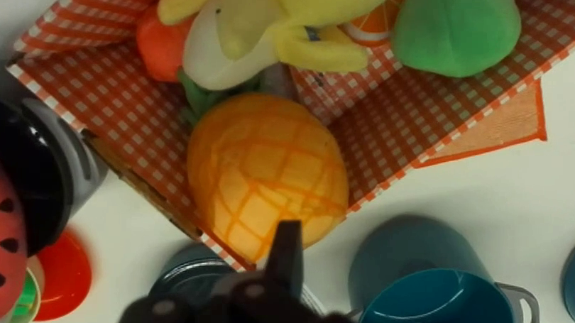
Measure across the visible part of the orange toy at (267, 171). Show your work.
True size: about 8.1 cm
Edges: (193, 196), (338, 149)
Apparent size = sqrt((338 - 193)^2 + (196 - 149)^2) = 152 px
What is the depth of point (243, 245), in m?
0.263
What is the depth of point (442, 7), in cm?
26.2
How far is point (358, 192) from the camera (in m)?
0.301
